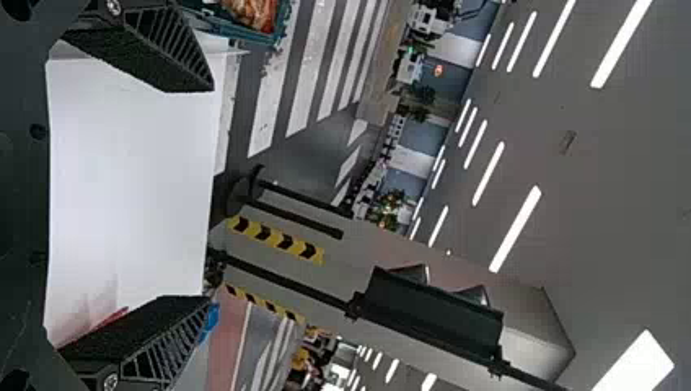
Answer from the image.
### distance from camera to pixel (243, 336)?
4.14 m.

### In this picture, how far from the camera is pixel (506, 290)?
2.95 m.

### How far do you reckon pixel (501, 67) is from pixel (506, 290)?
7.64 m.

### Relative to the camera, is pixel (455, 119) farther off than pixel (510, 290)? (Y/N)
Y.

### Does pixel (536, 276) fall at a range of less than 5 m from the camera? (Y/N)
Y.

